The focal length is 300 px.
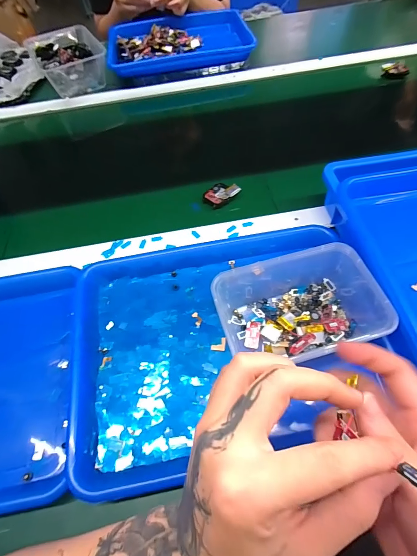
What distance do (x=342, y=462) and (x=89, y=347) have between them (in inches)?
11.10

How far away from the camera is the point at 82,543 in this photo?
192mm

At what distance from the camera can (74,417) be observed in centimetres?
28.9

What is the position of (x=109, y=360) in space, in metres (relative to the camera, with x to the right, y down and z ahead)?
(-0.111, 0.092, 0.337)

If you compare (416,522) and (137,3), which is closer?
(416,522)

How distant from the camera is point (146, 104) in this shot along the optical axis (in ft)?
2.51

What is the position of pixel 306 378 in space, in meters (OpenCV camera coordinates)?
(0.049, 0.050, 0.149)

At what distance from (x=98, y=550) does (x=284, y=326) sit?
24.4cm

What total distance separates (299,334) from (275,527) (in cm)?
22.4

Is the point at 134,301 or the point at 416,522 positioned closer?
the point at 416,522

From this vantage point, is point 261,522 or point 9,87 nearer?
point 261,522

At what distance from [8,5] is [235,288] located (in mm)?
1914

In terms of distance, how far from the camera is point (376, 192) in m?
0.38

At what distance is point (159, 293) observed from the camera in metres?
0.38

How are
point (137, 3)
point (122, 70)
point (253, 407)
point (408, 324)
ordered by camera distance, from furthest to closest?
point (137, 3)
point (122, 70)
point (408, 324)
point (253, 407)

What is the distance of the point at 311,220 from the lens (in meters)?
0.43

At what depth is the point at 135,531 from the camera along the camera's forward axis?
7.07 inches

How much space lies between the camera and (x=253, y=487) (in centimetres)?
12.3

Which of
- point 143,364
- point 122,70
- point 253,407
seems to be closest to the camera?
point 253,407

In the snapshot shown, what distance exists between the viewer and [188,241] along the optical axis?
43.2 cm

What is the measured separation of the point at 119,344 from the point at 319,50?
1906 mm

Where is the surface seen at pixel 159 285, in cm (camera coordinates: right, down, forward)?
(-6.3, 1.1, 38.6)

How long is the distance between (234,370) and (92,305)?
10.19 inches
